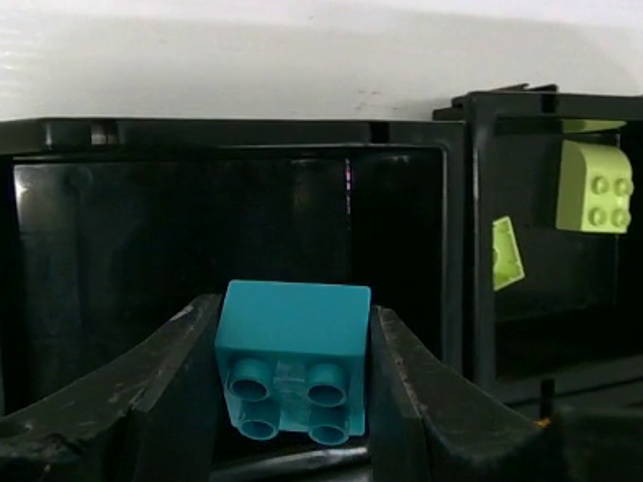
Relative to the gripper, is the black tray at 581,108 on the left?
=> no
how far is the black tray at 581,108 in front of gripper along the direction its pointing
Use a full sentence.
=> Counting only the direction the gripper points, the black tray at 581,108 is ahead of the jaw tips by 11.9 centimeters.
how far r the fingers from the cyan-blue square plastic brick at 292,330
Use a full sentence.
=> Measured from the fingertips, the cyan-blue square plastic brick at 292,330 is 1.7 centimeters away.
